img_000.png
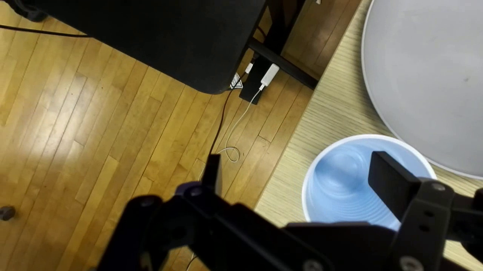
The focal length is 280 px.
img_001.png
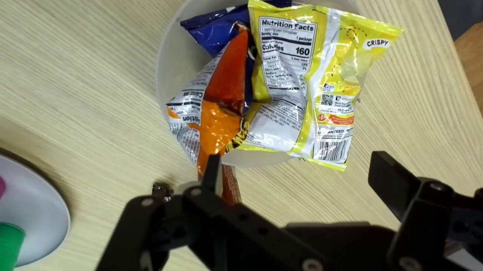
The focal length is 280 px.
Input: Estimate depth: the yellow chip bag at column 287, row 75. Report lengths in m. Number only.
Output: 0.242
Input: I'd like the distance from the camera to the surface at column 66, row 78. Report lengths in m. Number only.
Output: 0.305
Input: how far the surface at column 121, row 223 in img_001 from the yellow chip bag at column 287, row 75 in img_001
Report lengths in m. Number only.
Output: 0.186
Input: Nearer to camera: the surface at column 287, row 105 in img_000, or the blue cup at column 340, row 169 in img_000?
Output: blue cup at column 340, row 169 in img_000
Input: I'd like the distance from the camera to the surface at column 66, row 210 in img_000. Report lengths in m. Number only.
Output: 1.224
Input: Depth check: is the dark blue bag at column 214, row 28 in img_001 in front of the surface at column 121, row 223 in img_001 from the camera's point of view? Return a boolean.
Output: False
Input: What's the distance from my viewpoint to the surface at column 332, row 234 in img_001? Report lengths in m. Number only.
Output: 0.092
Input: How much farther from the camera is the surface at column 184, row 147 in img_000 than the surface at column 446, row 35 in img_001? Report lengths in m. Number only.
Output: 0.749
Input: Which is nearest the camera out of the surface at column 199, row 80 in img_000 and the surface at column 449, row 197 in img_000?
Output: surface at column 449, row 197 in img_000
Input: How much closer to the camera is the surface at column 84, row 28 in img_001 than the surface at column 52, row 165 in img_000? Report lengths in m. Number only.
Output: 0.946
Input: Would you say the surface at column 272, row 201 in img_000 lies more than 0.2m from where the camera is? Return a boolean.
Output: True
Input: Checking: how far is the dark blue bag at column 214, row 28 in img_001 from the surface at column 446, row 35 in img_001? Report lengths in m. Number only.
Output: 0.305
